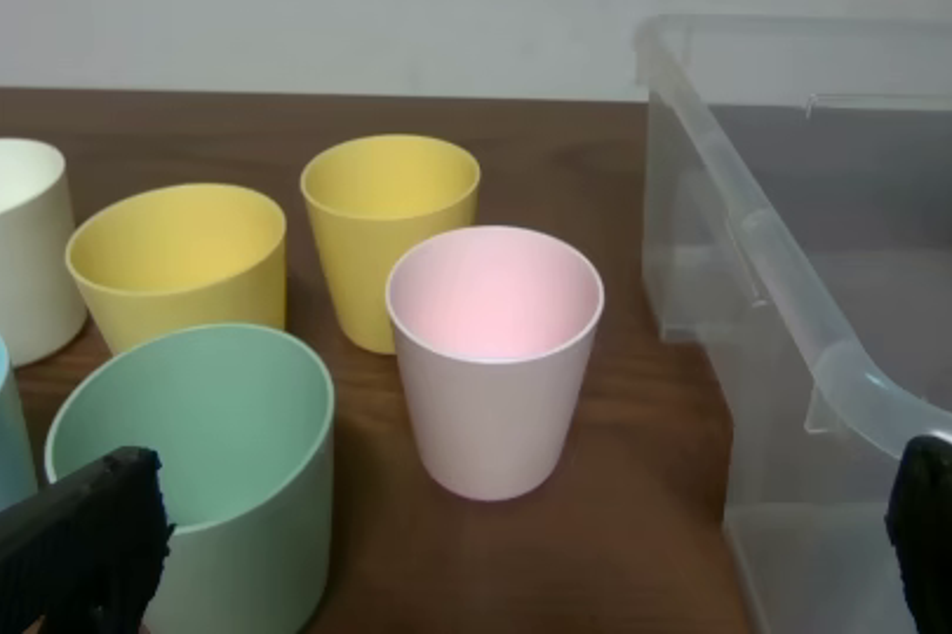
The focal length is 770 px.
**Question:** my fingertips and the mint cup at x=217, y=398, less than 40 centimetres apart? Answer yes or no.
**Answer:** Yes

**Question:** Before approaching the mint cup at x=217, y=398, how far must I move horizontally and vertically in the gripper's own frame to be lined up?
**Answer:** 9.7 centimetres left, then 9.4 centimetres down

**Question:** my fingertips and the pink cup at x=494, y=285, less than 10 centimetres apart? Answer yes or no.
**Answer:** No

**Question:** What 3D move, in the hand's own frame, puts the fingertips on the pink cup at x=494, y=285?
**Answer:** 0.7 centimetres left, then 8.7 centimetres down, then 18.9 centimetres forward

